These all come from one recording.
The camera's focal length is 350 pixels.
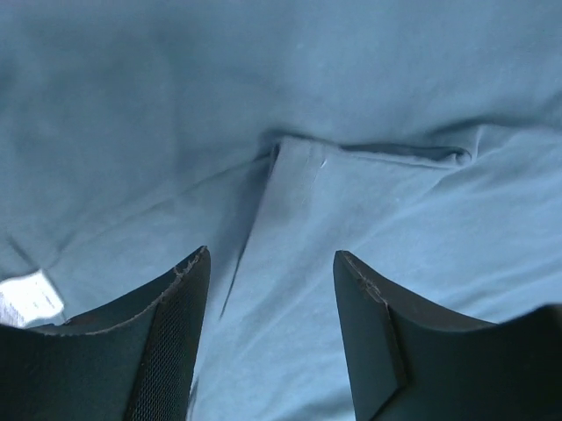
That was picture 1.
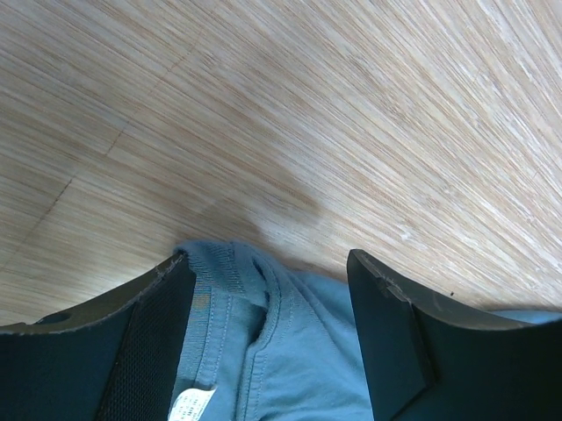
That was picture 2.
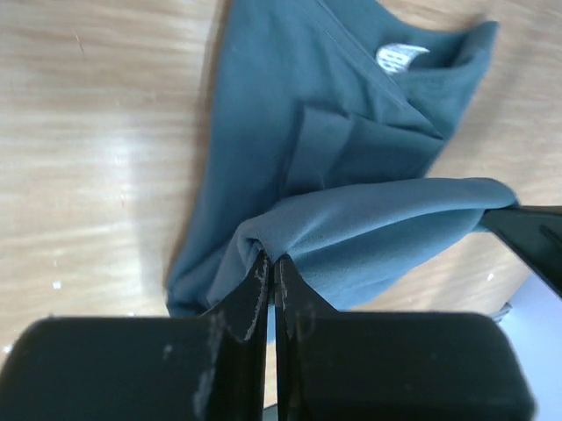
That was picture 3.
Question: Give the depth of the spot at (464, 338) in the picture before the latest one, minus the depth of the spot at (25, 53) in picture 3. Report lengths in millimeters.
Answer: -79

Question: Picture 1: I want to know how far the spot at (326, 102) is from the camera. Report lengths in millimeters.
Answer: 172

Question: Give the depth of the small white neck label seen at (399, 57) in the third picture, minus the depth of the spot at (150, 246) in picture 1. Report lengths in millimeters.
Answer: 35

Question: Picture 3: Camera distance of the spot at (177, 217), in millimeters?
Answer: 219

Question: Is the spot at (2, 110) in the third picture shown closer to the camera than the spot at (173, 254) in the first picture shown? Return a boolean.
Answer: True

